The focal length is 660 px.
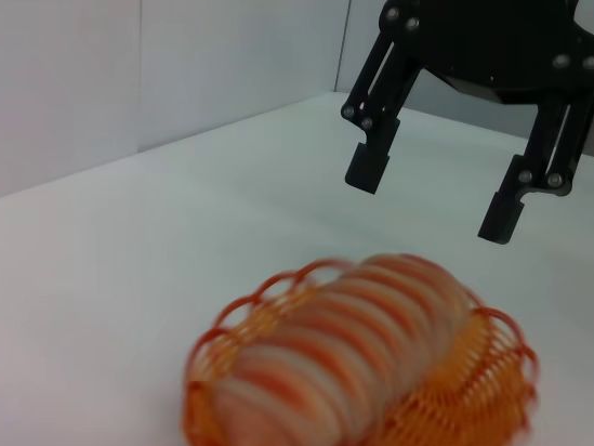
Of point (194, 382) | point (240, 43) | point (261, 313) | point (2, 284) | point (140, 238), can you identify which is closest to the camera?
point (194, 382)

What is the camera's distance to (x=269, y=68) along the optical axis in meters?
0.711

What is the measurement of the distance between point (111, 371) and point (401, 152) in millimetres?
432

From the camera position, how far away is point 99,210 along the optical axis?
464 millimetres

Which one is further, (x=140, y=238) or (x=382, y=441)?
(x=140, y=238)

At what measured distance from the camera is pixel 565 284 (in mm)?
453

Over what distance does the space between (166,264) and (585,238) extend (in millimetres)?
335

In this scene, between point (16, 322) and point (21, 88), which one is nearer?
point (16, 322)

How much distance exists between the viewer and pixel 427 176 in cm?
61.4

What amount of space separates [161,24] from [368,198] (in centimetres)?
22.1

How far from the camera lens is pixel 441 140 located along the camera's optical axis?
72.5cm

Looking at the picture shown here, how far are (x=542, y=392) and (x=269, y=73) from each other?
476mm

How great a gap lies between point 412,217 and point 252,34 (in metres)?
0.266

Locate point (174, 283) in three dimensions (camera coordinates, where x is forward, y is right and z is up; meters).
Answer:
(0.390, -0.072, -0.036)

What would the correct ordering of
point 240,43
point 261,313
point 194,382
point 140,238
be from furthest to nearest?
point 240,43 > point 140,238 > point 261,313 > point 194,382

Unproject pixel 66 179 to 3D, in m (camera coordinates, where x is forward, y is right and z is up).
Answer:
(0.504, -0.174, 0.033)

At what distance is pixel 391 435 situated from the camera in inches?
11.13

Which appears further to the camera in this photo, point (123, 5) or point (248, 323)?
point (123, 5)

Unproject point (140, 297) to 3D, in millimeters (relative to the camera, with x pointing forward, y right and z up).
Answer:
(372, -88, -42)

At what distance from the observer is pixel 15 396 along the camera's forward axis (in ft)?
0.955

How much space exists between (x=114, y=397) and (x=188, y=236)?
0.536 feet

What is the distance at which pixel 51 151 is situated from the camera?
1.600 feet

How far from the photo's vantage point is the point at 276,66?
721 millimetres
